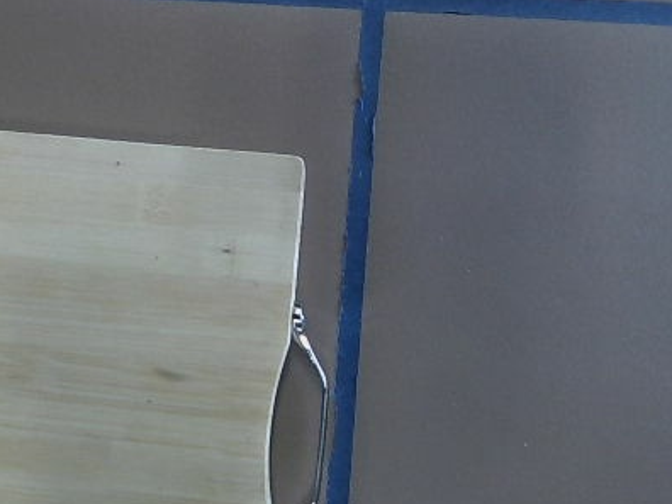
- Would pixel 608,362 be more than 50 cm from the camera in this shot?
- No
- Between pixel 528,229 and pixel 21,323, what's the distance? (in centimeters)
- Around 22.7 cm
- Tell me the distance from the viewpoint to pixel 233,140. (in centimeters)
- Around 35.2 cm
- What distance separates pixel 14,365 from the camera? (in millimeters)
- Around 337 mm
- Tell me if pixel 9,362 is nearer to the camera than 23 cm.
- No
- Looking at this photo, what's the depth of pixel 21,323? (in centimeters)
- Around 33.7 cm
